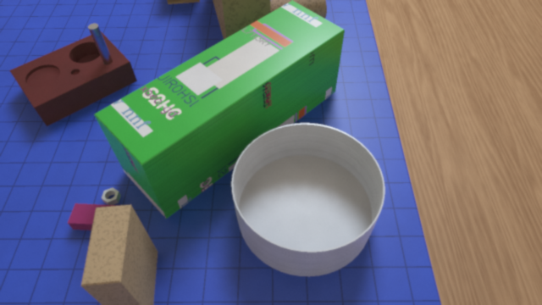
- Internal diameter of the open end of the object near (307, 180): 11.2 centimeters
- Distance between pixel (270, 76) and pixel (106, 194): 17.3 centimeters
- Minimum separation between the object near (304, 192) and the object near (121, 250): 6.6 centimeters
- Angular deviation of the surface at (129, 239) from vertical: 1 degree
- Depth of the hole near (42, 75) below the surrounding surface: 0.4 centimeters
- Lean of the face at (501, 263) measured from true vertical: 90 degrees
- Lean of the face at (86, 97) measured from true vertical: 0 degrees
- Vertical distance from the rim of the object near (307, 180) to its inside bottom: 4.2 centimeters
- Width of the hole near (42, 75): 3.4 centimeters
